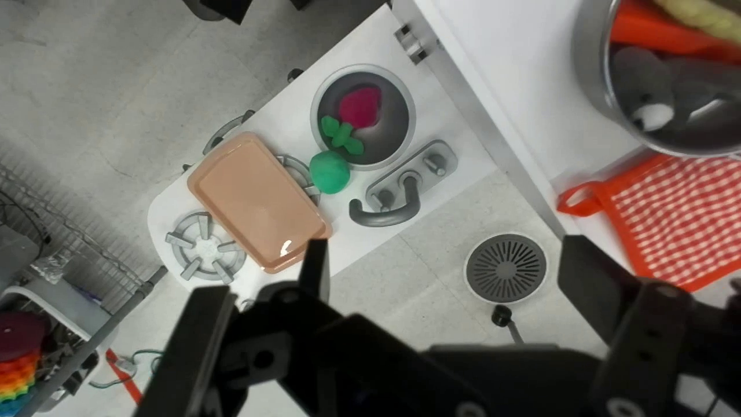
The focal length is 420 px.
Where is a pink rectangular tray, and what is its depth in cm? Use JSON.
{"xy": [260, 202], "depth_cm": 69.7}
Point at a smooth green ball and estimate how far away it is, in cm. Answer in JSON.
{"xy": [330, 172], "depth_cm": 64.8}
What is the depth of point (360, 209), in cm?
60.4
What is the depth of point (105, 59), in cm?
111.6
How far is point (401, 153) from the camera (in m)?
0.67
